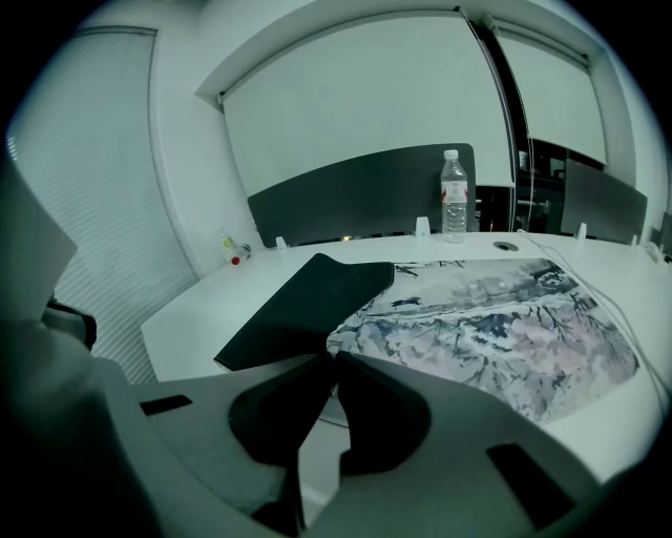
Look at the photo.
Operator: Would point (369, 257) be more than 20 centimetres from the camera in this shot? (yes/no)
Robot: Yes.
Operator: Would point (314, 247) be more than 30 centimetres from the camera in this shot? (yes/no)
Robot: Yes.
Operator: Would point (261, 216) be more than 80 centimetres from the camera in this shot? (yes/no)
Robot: No.
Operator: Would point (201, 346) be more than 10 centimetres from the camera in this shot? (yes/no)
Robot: Yes.
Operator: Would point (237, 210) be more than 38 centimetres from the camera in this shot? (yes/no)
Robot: Yes.
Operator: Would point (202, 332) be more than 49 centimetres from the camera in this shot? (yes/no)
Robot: No.
